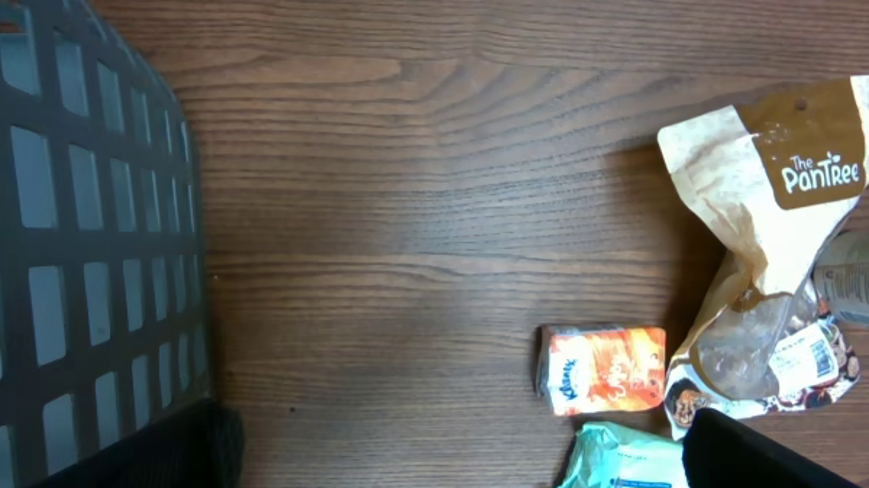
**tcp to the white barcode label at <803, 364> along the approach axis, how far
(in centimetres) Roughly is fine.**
17 centimetres ahead.

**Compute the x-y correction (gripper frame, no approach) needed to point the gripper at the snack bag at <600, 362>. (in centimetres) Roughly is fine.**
The sideways and vertical offset from the gripper's axis to the snack bag at <600, 362> is 9 centimetres to the right and 11 centimetres down.

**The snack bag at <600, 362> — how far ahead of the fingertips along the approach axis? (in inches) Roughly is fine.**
About 6 inches, forward only.

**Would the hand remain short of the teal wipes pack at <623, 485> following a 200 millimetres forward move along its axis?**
No

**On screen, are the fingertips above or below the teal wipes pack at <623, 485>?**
The fingertips appear above the teal wipes pack at <623, 485> in the photo.

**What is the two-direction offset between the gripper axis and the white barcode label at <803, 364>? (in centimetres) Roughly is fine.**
Aligning the claw with the white barcode label at <803, 364> in the gripper's frame takes 22 centimetres to the right and 12 centimetres down.

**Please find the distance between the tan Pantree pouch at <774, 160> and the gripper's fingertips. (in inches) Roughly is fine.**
Around 10 inches to the tan Pantree pouch at <774, 160>.

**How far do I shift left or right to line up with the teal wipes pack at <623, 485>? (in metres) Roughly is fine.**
Looks like 0.10 metres to the right.

